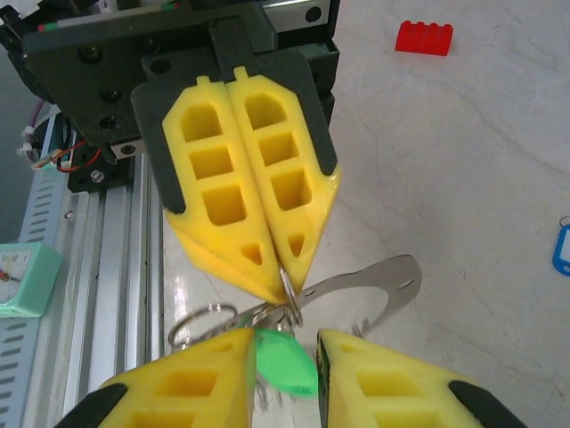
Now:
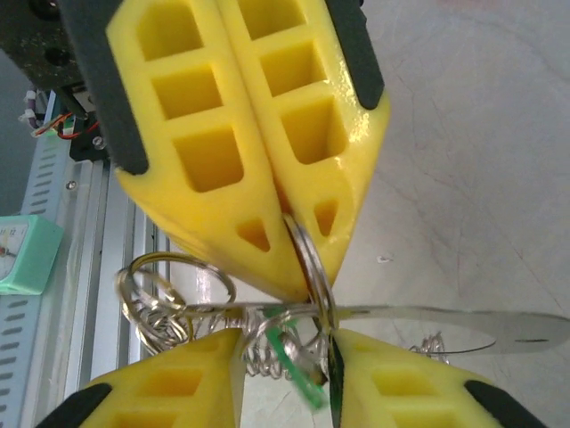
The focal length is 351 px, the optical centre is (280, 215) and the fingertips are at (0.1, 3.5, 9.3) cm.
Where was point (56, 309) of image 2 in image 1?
[55, 330]
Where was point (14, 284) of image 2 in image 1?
[18, 307]
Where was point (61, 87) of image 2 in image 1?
[104, 143]
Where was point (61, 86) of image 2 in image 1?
[105, 142]
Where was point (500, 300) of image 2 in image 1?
[447, 313]
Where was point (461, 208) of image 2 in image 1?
[417, 237]
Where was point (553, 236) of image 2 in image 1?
[489, 261]
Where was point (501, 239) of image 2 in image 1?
[449, 263]
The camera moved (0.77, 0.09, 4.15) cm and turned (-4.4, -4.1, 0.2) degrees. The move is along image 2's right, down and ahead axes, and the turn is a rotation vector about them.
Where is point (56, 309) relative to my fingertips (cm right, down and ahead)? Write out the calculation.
Match in image 1: (55, 330)
Lens distortion: small
Corrected for the turn = (55, 330) rotated by (4.4, 4.1, -0.2) degrees = (94, 297)
Parallax in x = 94 − 56 = 38 px
Pixels from centre = 94 − 280 = -186 px
Depth = (focal length × move right − pixels from centre × move ahead) / parallax = (351 × 0.77 − (-186) × 4.15) / 38 = (270.27 − (-771.9)) / 38 = 1042.17 / 38 = 27.4 cm
Right of the camera ≈ -17.7 cm
Down from the camera ≈ 7.5 cm
From the fingertips = (right, down, depth) − fingertips = (-17.7, 7.5, 27.4) − (0.1, 3.5, 9.3) = (-17.8, 4.0, 18.1) cm
Between the fingers? no
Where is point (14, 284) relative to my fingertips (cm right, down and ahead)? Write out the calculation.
Match in image 1: (18, 307)
Lens distortion: small
Corrected for the turn = (18, 307) rotated by (4.4, 4.1, -0.2) degrees = (59, 276)
Parallax in x = 59 − 14 = 45 px
Pixels from centre = 59 − 280 = -221 px
Depth = (focal length × move right − pixels from centre × move ahead) / parallax = (351 × 0.77 − (-221) × 4.15) / 45 = (270.27 − (-917.15)) / 45 = 1187.42 / 45 = 26.4 cm
Right of the camera ≈ -20.3 cm
Down from the camera ≈ 5.3 cm
From the fingertips = (right, down, depth) − fingertips = (-20.3, 5.3, 26.4) − (0.1, 3.5, 9.3) = (-20.4, 1.8, 17.1) cm
Between the fingers? no
